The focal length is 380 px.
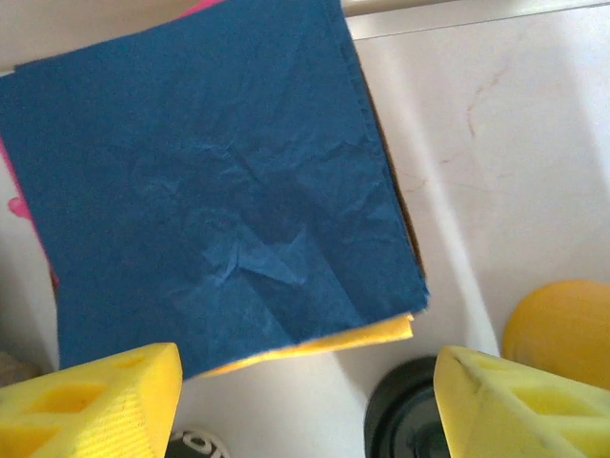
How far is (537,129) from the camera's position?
0.256 m

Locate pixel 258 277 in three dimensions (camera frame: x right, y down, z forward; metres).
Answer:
(-0.023, 0.025, 0.198)

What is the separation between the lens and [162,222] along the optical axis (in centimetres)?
20.7

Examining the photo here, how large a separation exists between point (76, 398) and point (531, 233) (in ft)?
0.870

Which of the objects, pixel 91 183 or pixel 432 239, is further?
pixel 432 239

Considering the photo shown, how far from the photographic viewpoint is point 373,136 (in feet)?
0.672

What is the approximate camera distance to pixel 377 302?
19.2 cm

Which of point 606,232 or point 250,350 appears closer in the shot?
point 250,350

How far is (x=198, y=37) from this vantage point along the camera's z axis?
0.215 m

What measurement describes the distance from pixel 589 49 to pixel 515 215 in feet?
0.427

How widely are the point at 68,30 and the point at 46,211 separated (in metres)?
0.167

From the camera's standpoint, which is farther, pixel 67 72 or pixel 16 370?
pixel 16 370

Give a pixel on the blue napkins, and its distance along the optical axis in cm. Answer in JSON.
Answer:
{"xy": [220, 191], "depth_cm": 20.6}

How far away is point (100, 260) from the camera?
210 mm

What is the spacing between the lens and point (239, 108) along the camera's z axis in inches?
8.27

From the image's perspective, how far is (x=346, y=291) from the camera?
0.638ft

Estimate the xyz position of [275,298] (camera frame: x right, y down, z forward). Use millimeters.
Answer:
(-14, 36, 197)

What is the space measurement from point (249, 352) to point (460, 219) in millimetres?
164
